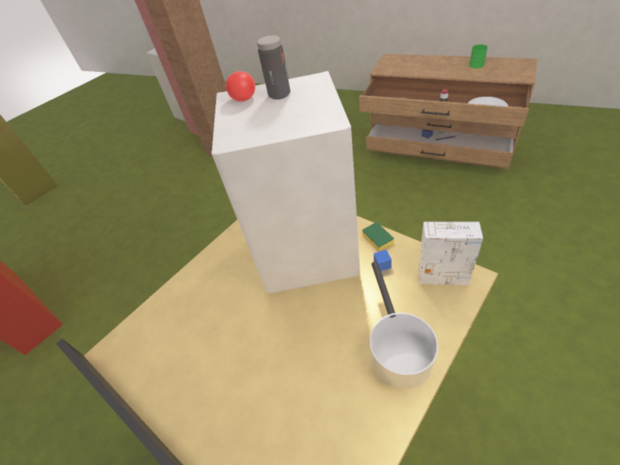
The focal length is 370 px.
[INFO] the spot at pixel x=329, y=264 depth estimate: 1.17 m
[INFO] farther from camera (the jar located at x=273, y=67 vs the sponge located at x=377, y=236): the sponge
[INFO] sensor-to-box located at x=449, y=253 distance: 1.05 m
[INFO] the pot located at x=401, y=344-to-spot at pixel x=467, y=214 depth gap: 1.12 m
[INFO] the spot at pixel x=246, y=251 depth estimate: 1.37 m
[INFO] nearer of the spot at pixel x=538, y=311 and the spot at pixel x=107, y=269: the spot at pixel x=538, y=311
[INFO] farther item, the spot at pixel x=491, y=456 vs the spot at pixel x=463, y=299: the spot at pixel x=491, y=456
[INFO] Distance (the jar located at x=273, y=67, the pot located at x=401, y=344): 0.81 m
